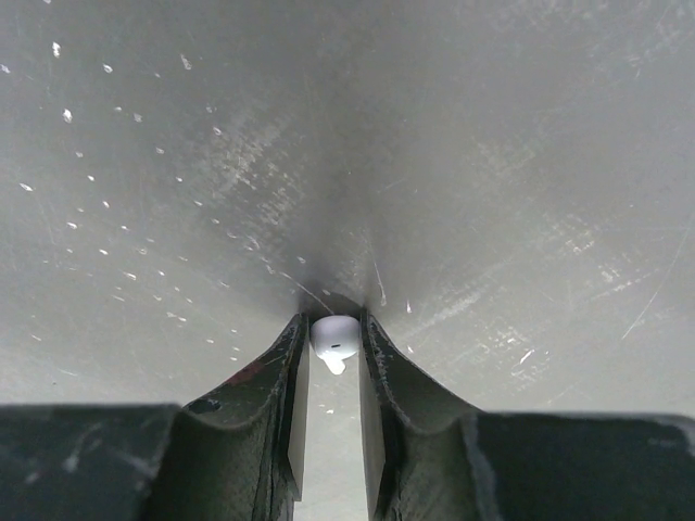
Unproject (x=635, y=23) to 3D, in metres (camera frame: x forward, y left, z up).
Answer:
(0.086, -0.059, 0.049)

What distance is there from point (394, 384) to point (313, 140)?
62 mm

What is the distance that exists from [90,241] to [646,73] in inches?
6.16

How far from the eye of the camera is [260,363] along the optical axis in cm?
9.8

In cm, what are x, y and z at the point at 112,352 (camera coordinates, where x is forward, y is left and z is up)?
(17.3, 9.6, -3.6)

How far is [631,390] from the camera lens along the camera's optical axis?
16.7cm

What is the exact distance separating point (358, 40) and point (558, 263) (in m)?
0.086

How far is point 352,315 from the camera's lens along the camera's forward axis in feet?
0.488

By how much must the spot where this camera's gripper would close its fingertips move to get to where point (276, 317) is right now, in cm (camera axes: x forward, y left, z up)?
(0.3, 2.2, 0.1)

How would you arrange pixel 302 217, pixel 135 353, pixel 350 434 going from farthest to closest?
1. pixel 350 434
2. pixel 135 353
3. pixel 302 217

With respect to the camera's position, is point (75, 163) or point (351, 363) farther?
point (351, 363)

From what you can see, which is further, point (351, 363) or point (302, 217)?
point (351, 363)

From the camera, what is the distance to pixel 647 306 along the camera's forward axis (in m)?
0.137

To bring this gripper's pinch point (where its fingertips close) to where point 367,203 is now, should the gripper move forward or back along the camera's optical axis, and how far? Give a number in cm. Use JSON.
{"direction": "back", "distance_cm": 3.1}

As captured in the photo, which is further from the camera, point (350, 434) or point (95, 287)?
point (350, 434)

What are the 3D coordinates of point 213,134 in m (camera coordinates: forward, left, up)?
(0.107, 0.034, 0.033)

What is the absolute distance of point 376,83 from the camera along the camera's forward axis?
97 mm

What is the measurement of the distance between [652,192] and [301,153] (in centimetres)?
9.2

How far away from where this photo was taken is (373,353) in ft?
0.344

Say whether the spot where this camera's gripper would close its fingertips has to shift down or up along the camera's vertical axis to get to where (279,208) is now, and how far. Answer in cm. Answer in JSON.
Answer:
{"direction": "up", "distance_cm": 3.6}

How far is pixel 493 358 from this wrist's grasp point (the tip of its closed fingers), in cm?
6.2

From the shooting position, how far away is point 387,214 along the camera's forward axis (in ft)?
0.394

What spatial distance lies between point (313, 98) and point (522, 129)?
0.051m

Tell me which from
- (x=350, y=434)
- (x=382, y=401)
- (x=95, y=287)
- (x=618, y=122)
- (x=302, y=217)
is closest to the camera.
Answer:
(x=382, y=401)

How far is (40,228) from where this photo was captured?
132 millimetres

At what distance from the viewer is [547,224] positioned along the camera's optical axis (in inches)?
4.68

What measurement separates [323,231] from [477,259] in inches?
1.86
